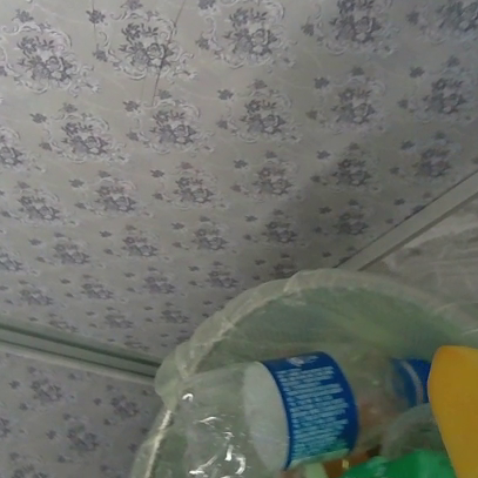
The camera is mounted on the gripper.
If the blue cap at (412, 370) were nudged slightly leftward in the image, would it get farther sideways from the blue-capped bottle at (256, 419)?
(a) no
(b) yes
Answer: a
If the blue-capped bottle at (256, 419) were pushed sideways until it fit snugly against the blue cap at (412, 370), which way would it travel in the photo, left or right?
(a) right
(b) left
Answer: a
